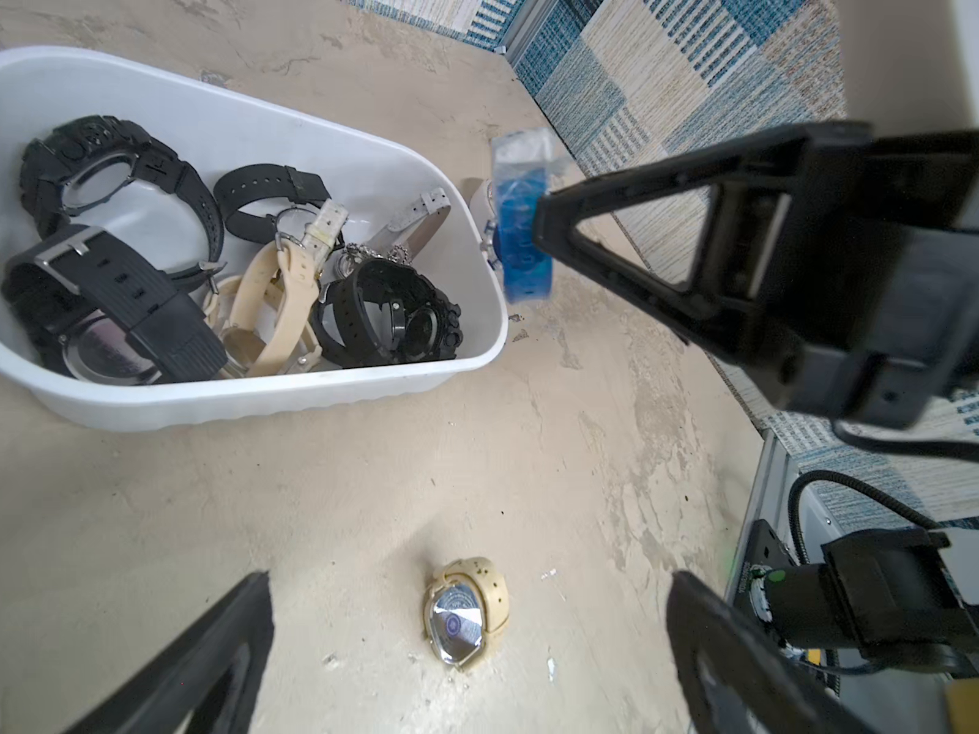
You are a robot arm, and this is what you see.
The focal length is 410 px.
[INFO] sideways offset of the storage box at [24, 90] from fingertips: 18 cm left.
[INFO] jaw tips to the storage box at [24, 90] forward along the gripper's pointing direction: 13 cm.
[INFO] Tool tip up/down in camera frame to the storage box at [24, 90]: Up.
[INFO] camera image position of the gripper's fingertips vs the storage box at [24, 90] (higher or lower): Lower.
